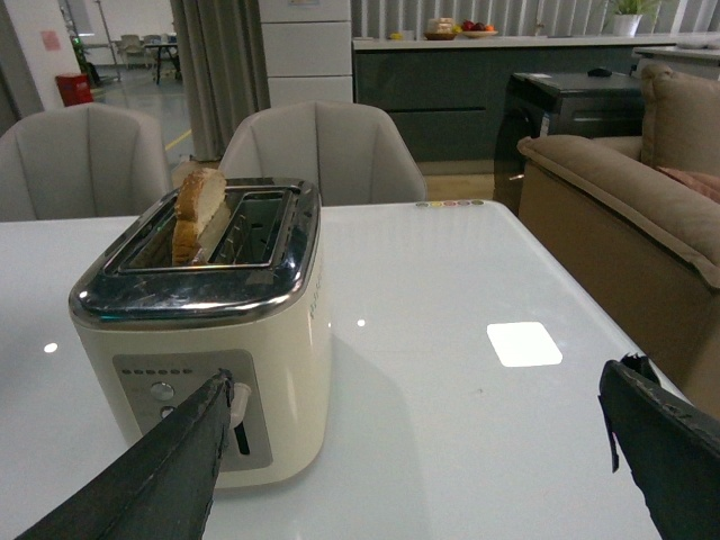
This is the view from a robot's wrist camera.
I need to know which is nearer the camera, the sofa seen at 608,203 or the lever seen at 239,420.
lever

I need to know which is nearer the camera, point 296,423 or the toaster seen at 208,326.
toaster seen at 208,326

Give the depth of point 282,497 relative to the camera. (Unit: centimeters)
35.6

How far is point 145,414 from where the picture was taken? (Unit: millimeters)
285

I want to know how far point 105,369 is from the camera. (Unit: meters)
0.270

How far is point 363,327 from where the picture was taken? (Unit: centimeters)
55.0

